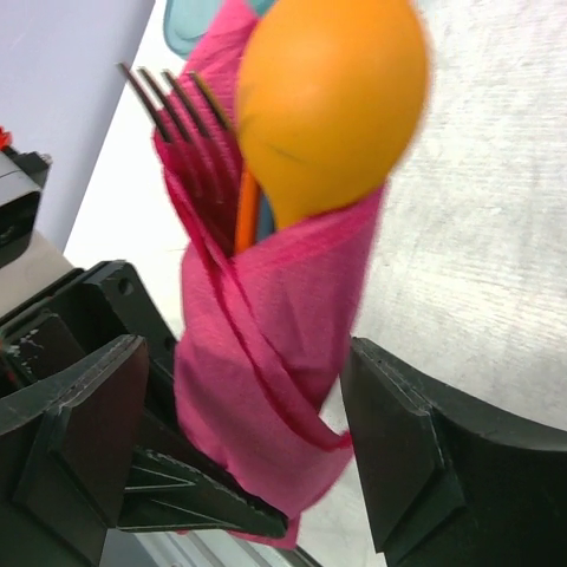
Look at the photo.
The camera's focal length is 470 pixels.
**Give the pixel coordinates of the fork. It may not be in the frame, in which case answer "skip".**
177,112

**side-to-side offset of the orange spoon at 334,100 from fingertips
A rough figure will do. Tell me briefly. It may not be in the frame, in which case answer "skip".**
Probably 19 mm right.

